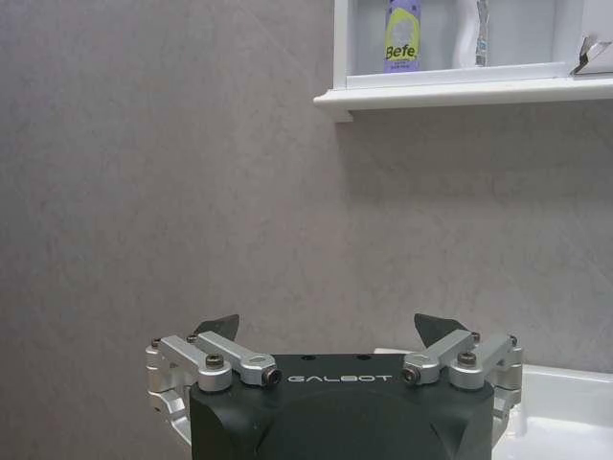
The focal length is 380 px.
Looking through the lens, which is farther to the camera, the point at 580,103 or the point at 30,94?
the point at 30,94

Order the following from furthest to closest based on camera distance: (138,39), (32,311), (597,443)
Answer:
(32,311)
(138,39)
(597,443)

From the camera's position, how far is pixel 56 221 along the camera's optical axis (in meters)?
0.77

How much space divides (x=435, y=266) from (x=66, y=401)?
829 millimetres

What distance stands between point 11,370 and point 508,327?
103.7 centimetres

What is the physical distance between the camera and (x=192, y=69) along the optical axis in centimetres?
65.8

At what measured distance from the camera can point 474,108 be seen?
541 mm

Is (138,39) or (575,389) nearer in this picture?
(575,389)

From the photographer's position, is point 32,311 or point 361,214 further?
point 32,311

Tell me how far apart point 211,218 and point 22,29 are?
0.55 meters

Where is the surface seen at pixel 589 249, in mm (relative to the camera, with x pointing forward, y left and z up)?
(519, -391, -21)

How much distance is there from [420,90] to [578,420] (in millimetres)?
493

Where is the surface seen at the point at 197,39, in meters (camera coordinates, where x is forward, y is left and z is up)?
(0.649, 0.194, 0.340)

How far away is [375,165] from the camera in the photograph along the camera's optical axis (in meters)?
0.59

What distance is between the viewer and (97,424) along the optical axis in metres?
0.80

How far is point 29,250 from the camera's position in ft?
2.61

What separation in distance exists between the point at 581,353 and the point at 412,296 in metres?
0.25

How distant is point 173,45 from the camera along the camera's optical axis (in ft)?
2.17

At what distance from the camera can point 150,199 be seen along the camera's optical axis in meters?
0.71

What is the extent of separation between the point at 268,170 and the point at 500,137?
1.181ft

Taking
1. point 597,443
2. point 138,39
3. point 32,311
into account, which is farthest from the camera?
point 32,311

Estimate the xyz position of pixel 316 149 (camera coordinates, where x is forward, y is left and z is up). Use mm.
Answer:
(613, -12, 140)

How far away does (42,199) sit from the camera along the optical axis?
77.4 cm
